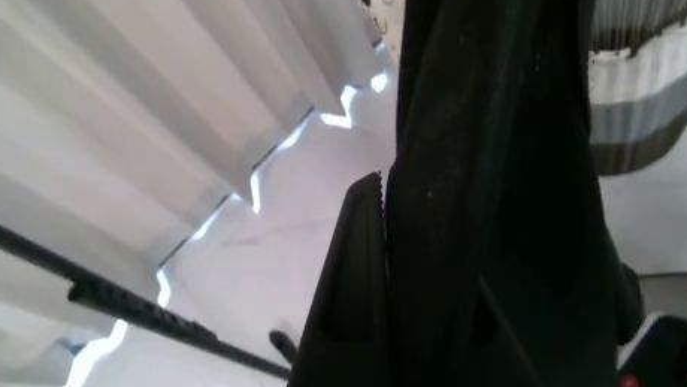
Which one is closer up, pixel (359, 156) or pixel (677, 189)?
That's pixel (677, 189).
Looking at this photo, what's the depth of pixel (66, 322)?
About 4.5 feet.
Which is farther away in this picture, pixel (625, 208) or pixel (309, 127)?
Pixel (309, 127) is more distant.
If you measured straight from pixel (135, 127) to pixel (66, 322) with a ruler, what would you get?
About 2.0 feet, straight-line.
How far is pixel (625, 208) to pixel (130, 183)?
About 4.1 feet apart.
